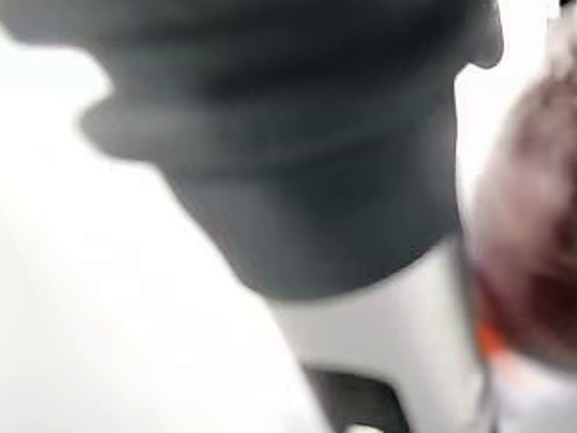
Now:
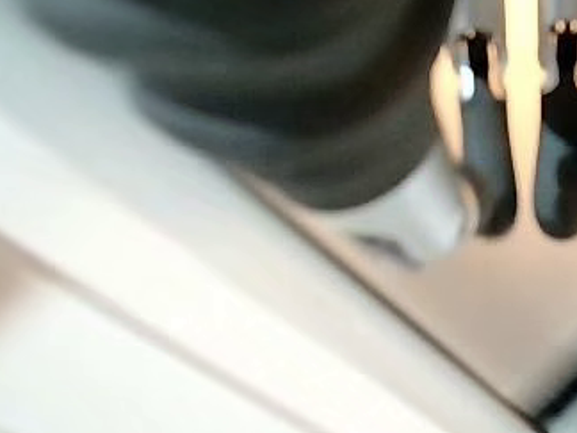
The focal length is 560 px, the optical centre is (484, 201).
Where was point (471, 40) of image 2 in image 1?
moved
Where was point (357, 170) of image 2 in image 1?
on the gripper
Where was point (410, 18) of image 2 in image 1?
on the gripper
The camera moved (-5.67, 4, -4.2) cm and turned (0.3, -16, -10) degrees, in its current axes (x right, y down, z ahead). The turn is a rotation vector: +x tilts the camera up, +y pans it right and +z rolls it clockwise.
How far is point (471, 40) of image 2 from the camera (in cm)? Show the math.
In image 1: it moved, so can't triangulate
Depth by eye ≈ 13.1 cm
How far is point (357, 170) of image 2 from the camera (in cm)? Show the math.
In image 1: it moves with the camera, so can't triangulate
Depth by eye ≈ 8.2 cm
